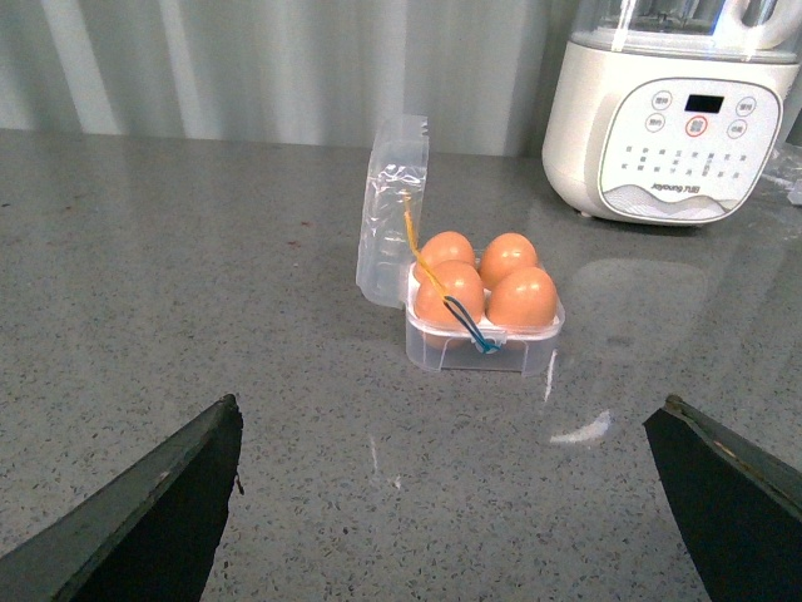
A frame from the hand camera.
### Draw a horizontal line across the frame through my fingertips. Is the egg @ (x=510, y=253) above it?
Yes.

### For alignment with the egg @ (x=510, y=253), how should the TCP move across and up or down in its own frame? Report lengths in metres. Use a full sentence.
The alignment correction needed for the egg @ (x=510, y=253) in the gripper frame is 0.066 metres right and 0.068 metres down.

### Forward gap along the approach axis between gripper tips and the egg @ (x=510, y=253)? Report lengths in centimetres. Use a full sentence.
In the gripper's forward direction, the gap from the tips to the egg @ (x=510, y=253) measures 23.4 centimetres.

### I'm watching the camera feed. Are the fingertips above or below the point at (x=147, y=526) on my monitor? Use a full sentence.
In the photo, the fingertips are above the point at (x=147, y=526).

